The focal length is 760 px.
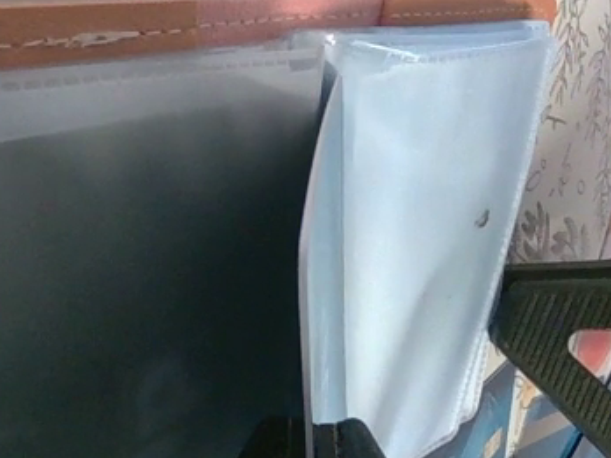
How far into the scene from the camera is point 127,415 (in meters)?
0.092

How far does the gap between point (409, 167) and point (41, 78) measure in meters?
0.061

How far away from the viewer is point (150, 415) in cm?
9.6

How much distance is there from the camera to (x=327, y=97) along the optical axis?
0.325 ft

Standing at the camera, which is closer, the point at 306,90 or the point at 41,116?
the point at 41,116

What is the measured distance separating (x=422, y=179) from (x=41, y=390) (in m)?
0.066

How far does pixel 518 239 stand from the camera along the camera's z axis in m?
0.205

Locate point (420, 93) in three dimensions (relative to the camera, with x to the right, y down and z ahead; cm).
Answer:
(1.7, -2.0, 11.3)

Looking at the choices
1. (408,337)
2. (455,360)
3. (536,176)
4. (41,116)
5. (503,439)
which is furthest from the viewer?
(503,439)

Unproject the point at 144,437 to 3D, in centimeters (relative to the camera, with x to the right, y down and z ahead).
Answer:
(-2.0, 2.6, 9.6)

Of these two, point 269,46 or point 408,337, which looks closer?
point 269,46

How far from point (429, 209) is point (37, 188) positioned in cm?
6.9

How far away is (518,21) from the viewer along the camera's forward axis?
0.486 feet

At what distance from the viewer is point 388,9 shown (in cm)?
12.1

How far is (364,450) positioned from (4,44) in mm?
55

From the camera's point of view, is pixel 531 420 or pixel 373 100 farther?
pixel 531 420

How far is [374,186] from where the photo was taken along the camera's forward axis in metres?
0.110

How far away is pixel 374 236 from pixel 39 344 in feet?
0.171

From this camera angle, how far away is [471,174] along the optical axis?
0.436ft

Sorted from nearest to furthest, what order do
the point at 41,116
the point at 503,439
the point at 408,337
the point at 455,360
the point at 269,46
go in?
the point at 41,116
the point at 269,46
the point at 408,337
the point at 455,360
the point at 503,439

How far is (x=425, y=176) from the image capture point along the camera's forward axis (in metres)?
0.121

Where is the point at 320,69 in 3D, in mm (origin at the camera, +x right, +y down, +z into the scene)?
(2, -21, 99)
